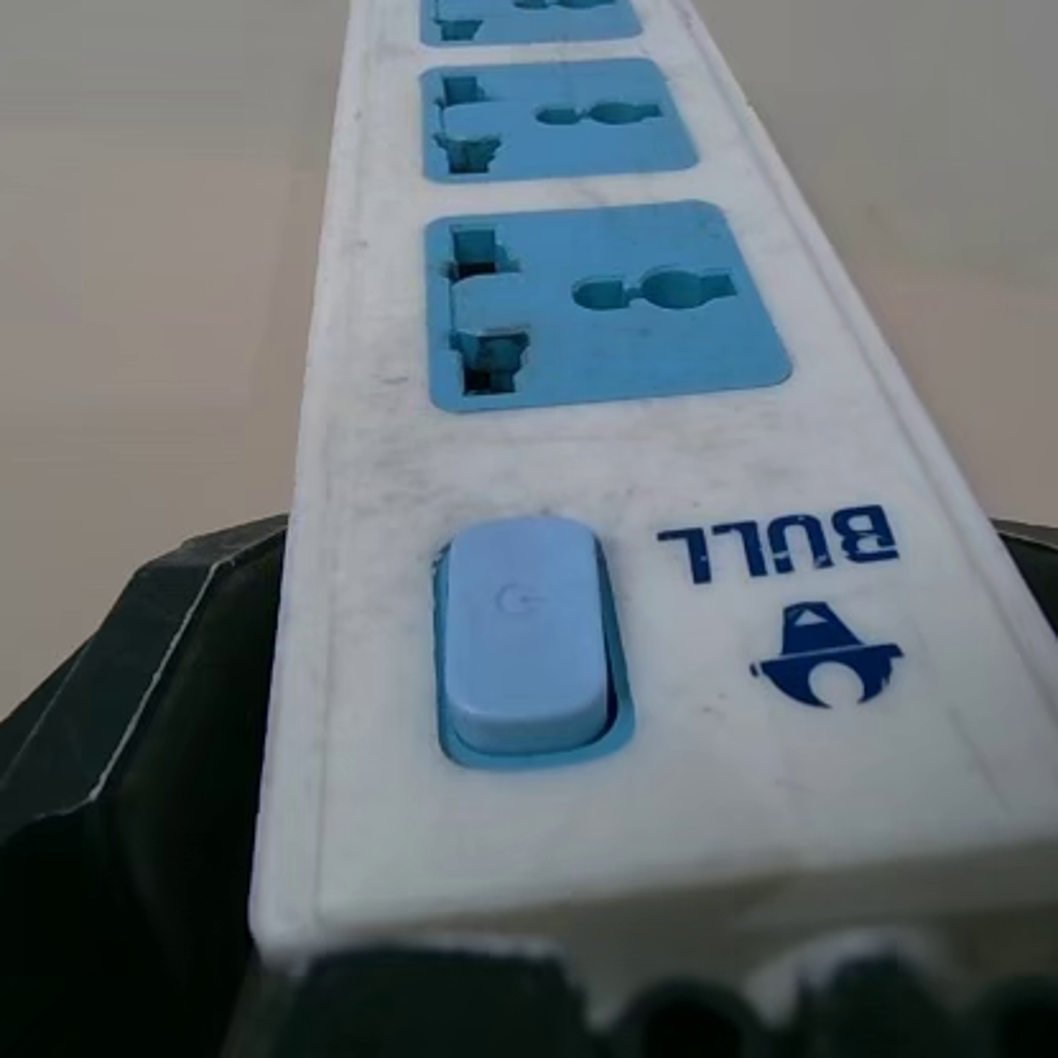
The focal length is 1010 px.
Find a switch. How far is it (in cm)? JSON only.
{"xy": [523, 605], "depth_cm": 6.7}
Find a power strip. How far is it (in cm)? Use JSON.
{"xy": [676, 674], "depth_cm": 6.7}
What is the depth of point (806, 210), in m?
0.109
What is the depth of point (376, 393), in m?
0.085
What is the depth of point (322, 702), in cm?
6.5
